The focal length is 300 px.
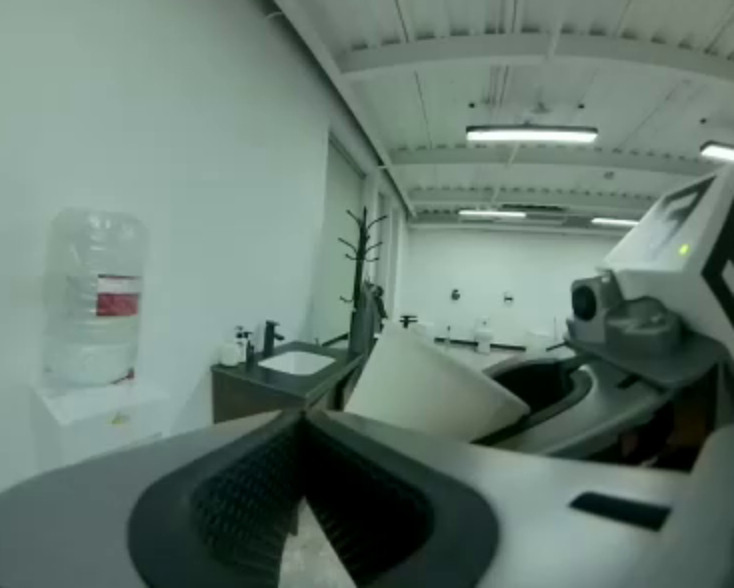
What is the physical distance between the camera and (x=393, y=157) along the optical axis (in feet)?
11.940

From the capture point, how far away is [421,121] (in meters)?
2.892

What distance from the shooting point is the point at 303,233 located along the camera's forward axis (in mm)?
1963

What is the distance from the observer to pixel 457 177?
13.891 feet

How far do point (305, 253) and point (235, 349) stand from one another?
3.101 feet

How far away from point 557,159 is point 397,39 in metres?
2.467

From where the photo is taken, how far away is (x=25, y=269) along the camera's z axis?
44.6 cm

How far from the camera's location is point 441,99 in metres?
2.482

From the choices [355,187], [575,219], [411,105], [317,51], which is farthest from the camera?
[575,219]

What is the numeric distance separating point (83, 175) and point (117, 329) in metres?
0.471

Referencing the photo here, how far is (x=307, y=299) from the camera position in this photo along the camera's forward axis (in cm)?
210.1

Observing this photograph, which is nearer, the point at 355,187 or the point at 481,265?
the point at 355,187

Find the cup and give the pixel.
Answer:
(429,391)

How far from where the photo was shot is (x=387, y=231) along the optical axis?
440.0 centimetres

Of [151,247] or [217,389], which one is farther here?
[217,389]

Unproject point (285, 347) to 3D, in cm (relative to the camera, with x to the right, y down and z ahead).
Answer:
(-48.5, 32.6, 176.0)

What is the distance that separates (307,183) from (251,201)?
2.217 feet

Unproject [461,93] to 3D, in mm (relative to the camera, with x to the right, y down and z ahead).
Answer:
(894, -1734, 2363)
